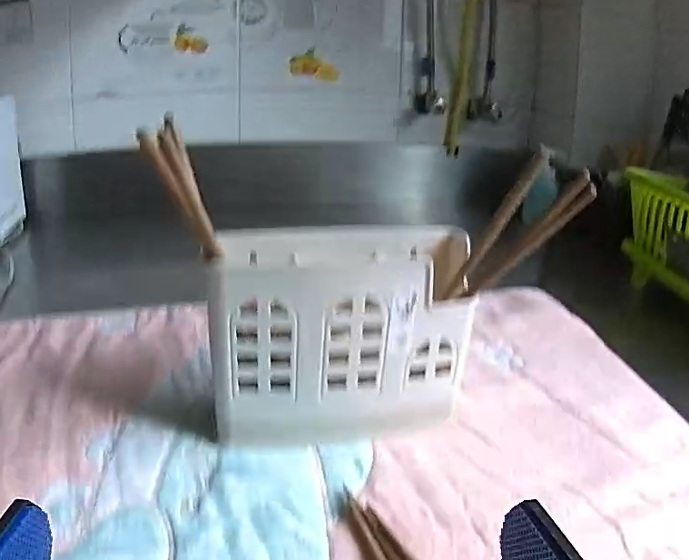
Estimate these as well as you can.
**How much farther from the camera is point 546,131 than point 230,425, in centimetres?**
78.3

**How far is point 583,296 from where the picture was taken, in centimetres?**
77.0

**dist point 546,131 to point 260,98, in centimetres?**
62.2

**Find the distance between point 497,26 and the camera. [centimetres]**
111.3

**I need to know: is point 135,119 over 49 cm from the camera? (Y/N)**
Y

